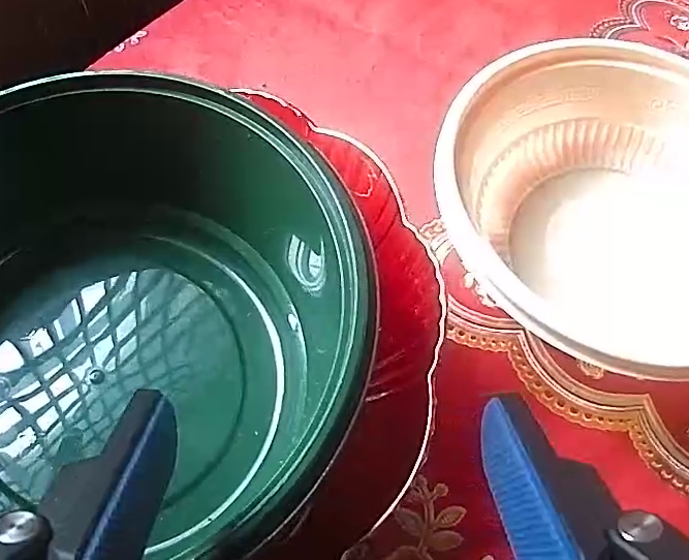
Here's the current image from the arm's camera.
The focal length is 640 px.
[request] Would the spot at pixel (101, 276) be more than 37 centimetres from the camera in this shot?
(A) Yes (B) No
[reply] B
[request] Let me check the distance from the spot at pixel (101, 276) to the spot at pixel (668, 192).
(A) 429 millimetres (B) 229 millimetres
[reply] B
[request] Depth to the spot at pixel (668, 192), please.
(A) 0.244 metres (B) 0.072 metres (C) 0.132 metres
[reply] A
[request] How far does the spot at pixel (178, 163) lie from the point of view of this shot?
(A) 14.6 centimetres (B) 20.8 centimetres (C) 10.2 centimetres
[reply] B
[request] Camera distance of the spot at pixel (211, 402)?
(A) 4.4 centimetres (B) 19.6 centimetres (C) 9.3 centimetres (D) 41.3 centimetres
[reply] B
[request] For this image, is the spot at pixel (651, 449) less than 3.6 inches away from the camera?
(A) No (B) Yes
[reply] A
